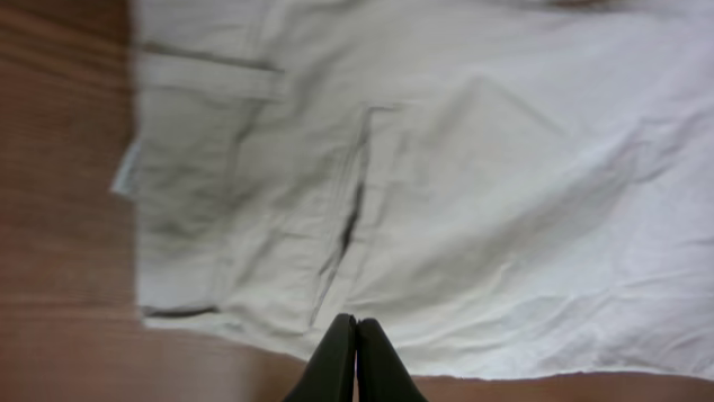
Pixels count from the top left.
camera range to the spot at pixel column 475, row 141: 223 mm
the spot at pixel column 463, row 358/the spot at pixel column 641, row 128 closer to camera: The spot at pixel column 641, row 128
distant one of the spot at pixel column 208, row 46, the spot at pixel column 80, row 338: The spot at pixel column 80, row 338
the spot at pixel column 80, row 338 distance from the spot at pixel column 463, row 358: 281 mm
proximity winner the spot at pixel column 630, row 339 vs the spot at pixel column 341, row 373: The spot at pixel column 341, row 373
the spot at pixel column 641, row 128 ↔ the spot at pixel column 341, row 373 distance: 272 mm
